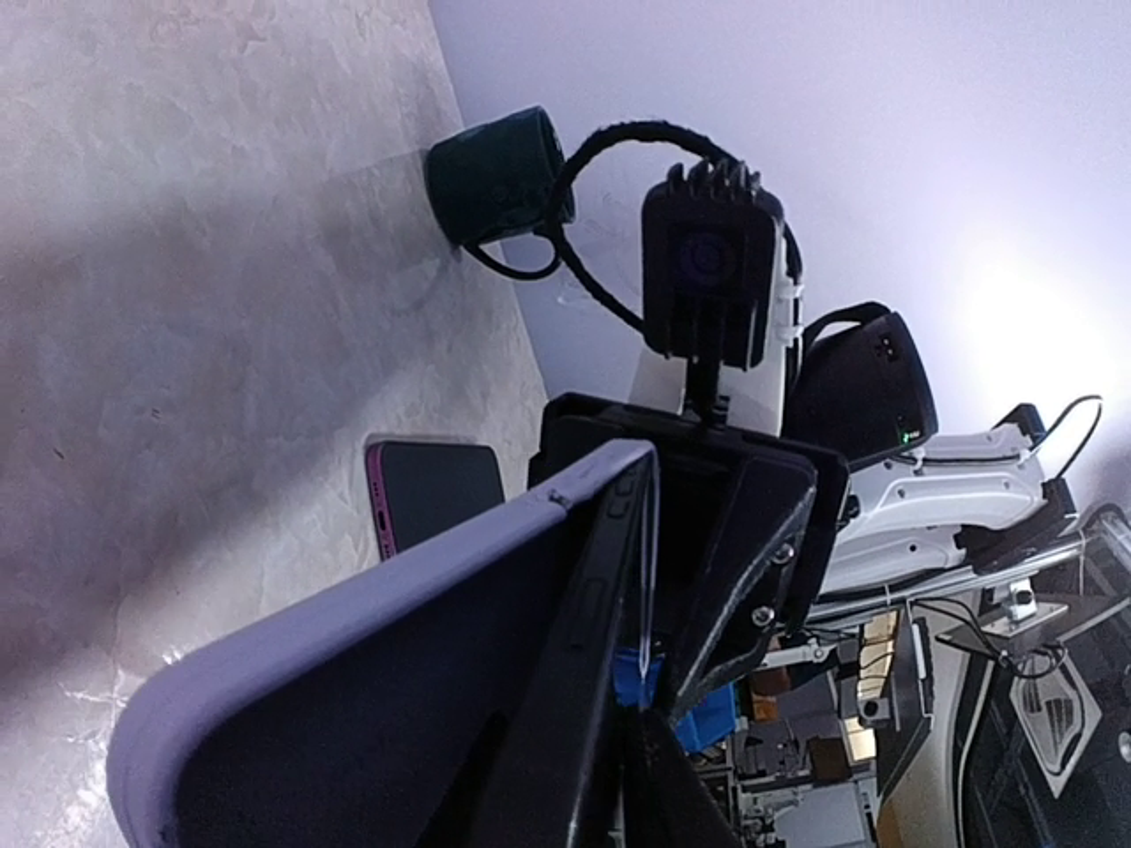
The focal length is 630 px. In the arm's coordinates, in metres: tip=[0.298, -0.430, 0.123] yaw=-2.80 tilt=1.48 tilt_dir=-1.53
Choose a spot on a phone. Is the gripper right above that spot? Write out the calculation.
Phone: pixel (430, 486)
Where the gripper would land: (138, 731)
Gap right in the picture ≈ 0.106 m
Gap up in the picture ≈ 0.168 m
Picture right, in the arm's axes = (cos(yaw), sin(yaw)) = (cos(-2.80), sin(-2.80)) = (-0.942, -0.335)
Picture up, in the arm's axes = (-sin(yaw), cos(yaw)) = (0.335, -0.942)
Move = gap right · picture right + gap up · picture up = 0.106 · (-0.942, -0.335) + 0.168 · (0.335, -0.942) = (-0.044, -0.194) m
New position = tip + move = (0.298, -0.430) + (-0.044, -0.194) = (0.254, -0.624) m
Length of the move = √((-0.044)² + (-0.194)²) = 0.199 m
Lined up (within 0.02 m)? 0.199 ≥ 0.02, so no
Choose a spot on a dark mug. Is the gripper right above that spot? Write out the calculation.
Dark mug: pixel (488, 175)
Where the gripper would land: (138, 731)
Gap right in the picture ≈ 0.034 m
Gap up in the picture ≈ 0.364 m
Picture right, in the arm's axes = (cos(yaw), sin(yaw)) = (cos(-2.80), sin(-2.80)) = (-0.942, -0.335)
Picture up, in the arm's axes = (-sin(yaw), cos(yaw)) = (0.335, -0.942)
Move = gap right · picture right + gap up · picture up = 0.034 · (-0.942, -0.335) + 0.364 · (0.335, -0.942) = (0.090, -0.354) m
New position = tip + move = (0.298, -0.430) + (0.090, -0.354) = (0.388, -0.784) m
Length of the move = √(0.090² + (-0.354)²) = 0.365 m
Lined up (within 0.02 m)? 0.365 ≥ 0.02, so no
